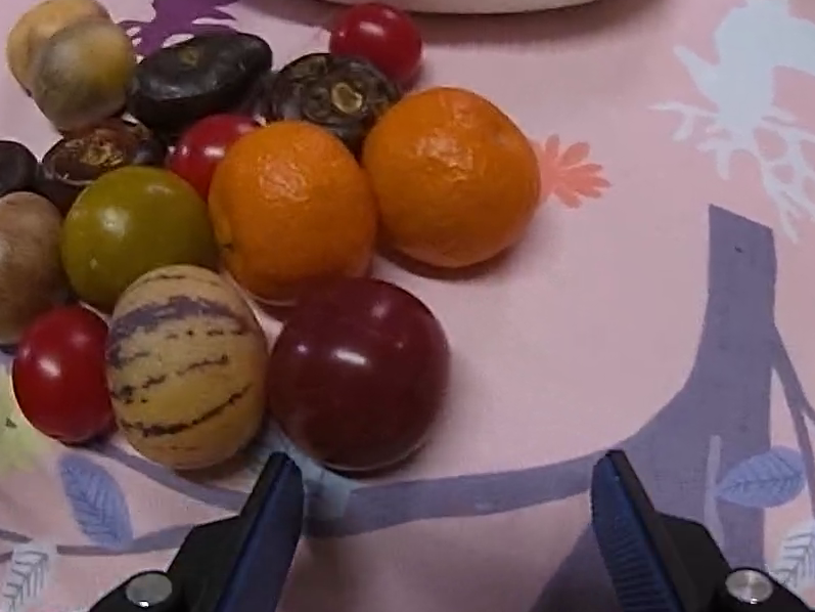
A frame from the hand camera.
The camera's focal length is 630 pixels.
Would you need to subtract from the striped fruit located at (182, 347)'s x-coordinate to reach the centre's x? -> No
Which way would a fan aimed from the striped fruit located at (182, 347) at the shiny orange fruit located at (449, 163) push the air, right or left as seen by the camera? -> Right
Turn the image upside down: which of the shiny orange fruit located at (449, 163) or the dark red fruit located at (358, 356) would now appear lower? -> The shiny orange fruit
